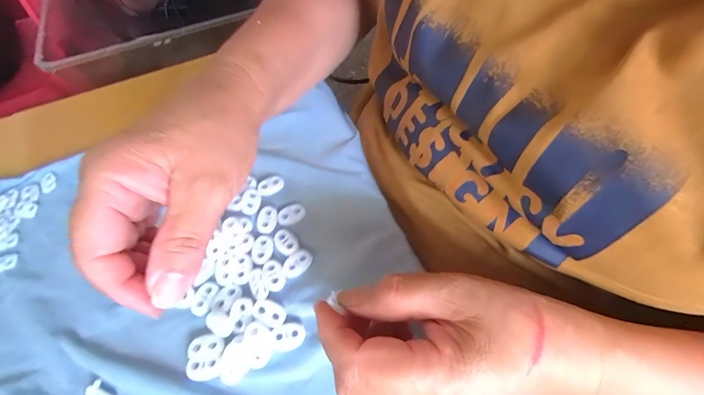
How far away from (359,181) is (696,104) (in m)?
0.20

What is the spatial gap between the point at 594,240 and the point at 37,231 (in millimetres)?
391

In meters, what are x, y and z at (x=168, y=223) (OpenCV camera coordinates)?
(-0.083, 0.012, 0.154)

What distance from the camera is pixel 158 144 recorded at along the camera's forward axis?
15.2 centimetres

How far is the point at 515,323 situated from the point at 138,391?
220mm

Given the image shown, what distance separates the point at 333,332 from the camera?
0.15m

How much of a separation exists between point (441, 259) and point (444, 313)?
92 millimetres

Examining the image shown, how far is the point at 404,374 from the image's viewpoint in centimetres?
13.3

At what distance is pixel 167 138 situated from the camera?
15.3cm

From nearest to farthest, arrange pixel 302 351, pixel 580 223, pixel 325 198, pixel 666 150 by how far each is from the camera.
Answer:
pixel 666 150
pixel 580 223
pixel 302 351
pixel 325 198

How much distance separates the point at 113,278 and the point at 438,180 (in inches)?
7.30

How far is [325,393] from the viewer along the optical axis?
0.21 m

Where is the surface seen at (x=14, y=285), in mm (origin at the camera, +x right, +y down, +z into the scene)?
(-249, 65, 251)

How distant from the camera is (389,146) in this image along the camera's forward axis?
28.2 cm

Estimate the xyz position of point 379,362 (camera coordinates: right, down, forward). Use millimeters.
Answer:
(11, 66, 136)

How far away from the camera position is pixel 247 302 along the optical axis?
22.8 centimetres

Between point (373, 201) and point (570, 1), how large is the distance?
0.17m

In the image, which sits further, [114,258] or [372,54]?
[372,54]

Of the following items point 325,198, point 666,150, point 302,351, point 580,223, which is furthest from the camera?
point 325,198

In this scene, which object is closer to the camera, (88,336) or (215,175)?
(215,175)

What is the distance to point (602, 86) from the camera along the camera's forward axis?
0.14 metres

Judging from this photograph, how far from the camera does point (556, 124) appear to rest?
0.503ft

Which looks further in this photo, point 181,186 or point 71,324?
point 71,324
